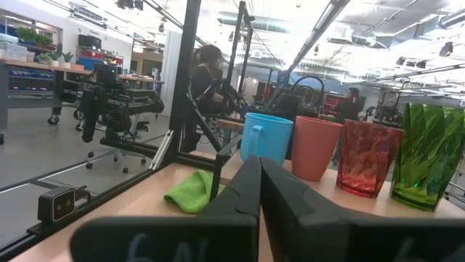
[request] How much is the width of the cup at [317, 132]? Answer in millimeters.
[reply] 68 millimeters
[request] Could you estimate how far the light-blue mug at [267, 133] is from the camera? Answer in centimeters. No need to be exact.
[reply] 39 centimeters
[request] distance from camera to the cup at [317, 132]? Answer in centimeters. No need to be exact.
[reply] 40 centimeters
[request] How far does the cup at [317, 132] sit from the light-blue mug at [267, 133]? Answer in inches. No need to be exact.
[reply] 3 inches
